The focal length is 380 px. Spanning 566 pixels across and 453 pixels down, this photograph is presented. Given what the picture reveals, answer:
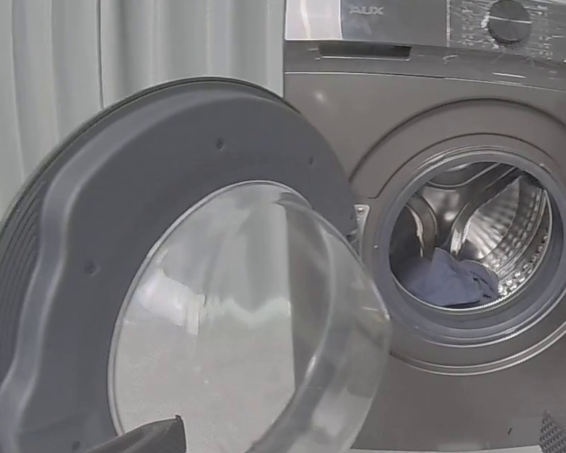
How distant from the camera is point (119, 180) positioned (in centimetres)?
22.3

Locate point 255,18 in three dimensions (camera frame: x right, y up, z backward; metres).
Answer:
(-0.084, 0.528, -0.906)

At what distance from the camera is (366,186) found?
0.525 metres

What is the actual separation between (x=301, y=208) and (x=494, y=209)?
2.088ft

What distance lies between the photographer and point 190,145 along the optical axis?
0.260m

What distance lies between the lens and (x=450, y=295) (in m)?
0.651

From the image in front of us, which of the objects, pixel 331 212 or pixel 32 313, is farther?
pixel 331 212

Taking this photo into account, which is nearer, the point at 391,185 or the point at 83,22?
the point at 391,185

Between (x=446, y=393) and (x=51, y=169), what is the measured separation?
66.2 cm

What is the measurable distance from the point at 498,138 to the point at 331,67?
250mm

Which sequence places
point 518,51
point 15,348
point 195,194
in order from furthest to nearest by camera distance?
point 518,51, point 195,194, point 15,348

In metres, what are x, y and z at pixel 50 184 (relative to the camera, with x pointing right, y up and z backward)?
(-0.136, 0.024, -0.209)

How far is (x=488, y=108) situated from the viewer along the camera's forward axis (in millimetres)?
451

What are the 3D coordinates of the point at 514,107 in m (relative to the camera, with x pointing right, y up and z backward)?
(0.309, 0.167, -0.441)

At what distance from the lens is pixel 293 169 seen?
362 millimetres

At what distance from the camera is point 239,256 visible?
28.9 centimetres

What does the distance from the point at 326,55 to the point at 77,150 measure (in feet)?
1.158

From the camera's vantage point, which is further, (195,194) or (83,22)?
(83,22)

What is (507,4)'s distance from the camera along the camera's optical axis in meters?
0.383

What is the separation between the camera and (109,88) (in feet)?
3.335

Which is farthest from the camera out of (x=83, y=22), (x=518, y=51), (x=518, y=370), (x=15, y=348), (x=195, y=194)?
(x=83, y=22)

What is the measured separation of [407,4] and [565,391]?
71.8cm

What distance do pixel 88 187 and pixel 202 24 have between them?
0.891m
